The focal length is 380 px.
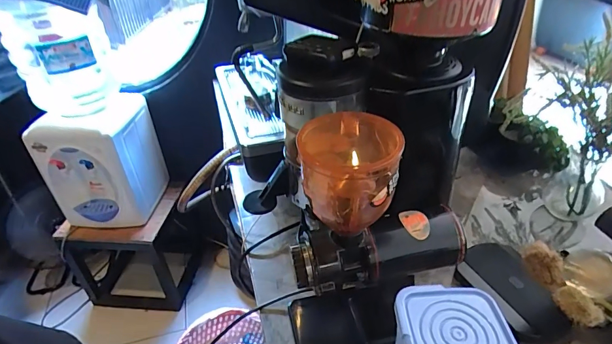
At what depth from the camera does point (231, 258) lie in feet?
5.048

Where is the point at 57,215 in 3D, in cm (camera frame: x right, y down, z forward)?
(-101.9, 17.8, 156.2)

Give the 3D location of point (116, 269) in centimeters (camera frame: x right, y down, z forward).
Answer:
(-85.4, 43.6, 171.4)

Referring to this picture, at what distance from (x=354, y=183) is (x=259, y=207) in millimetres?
265

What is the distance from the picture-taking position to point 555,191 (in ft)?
2.610

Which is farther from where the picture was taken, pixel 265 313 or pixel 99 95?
pixel 99 95

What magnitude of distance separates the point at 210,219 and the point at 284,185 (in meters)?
1.118

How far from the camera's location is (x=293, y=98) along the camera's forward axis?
0.472 metres

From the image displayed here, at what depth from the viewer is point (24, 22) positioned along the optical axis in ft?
3.293

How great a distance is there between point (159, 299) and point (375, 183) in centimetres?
161.0

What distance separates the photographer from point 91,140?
1185 millimetres

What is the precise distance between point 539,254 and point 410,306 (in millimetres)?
213

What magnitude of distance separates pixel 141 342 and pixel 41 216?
0.671m

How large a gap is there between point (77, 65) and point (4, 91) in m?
0.243

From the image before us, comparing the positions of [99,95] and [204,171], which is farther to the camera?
[99,95]

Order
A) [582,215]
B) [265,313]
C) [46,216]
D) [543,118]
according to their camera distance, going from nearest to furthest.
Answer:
1. [265,313]
2. [582,215]
3. [543,118]
4. [46,216]

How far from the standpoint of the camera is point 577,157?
0.720 meters

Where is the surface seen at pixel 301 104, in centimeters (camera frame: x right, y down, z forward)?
(-0.6, -8.3, 47.4)

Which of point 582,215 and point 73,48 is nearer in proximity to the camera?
point 582,215

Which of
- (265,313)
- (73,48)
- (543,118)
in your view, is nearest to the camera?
(265,313)

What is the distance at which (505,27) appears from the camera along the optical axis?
2.281 ft

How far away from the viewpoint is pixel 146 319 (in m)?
1.666

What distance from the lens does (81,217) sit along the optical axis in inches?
55.29
